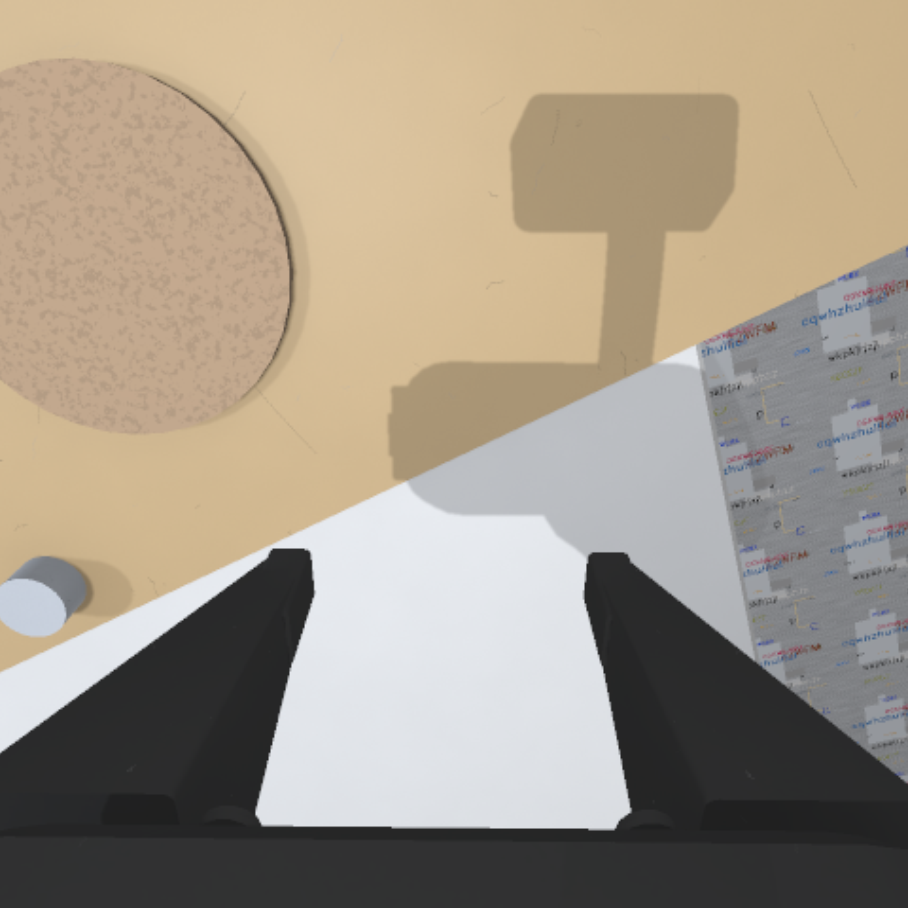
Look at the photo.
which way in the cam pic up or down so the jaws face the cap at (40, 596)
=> Down
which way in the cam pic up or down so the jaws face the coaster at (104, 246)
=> Up
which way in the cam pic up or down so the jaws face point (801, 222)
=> Up
